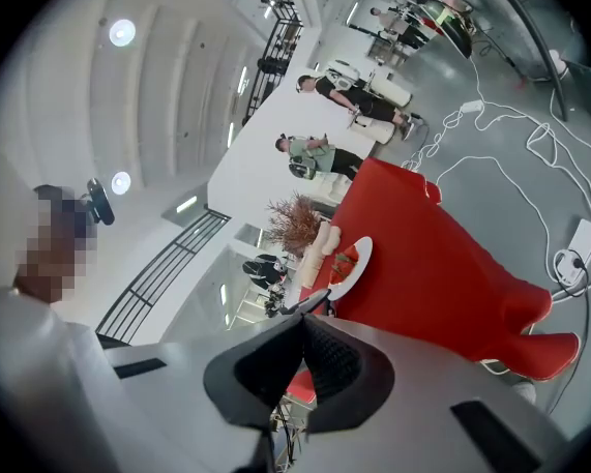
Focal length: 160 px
the plate z-depth: 0.29 metres
